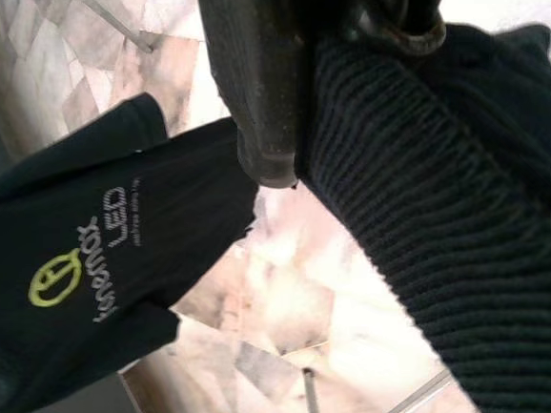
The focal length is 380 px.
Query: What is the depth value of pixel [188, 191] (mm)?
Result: about 586 mm
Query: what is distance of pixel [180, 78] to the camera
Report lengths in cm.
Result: about 107.8 cm
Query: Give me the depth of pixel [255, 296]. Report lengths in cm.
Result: about 118.2 cm
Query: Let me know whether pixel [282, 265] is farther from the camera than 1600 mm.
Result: no
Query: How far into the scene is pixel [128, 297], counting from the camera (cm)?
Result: about 60.7 cm
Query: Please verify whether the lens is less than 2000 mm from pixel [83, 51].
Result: yes
